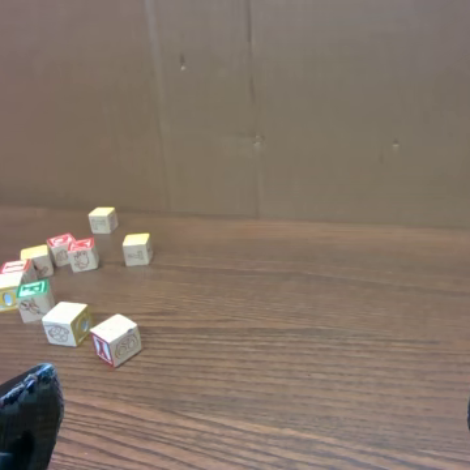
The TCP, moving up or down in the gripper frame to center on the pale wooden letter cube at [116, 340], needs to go 163 mm down.
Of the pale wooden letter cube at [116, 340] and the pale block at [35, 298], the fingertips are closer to the pale wooden letter cube.
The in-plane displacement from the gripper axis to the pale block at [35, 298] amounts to 232 mm left and 167 mm down.
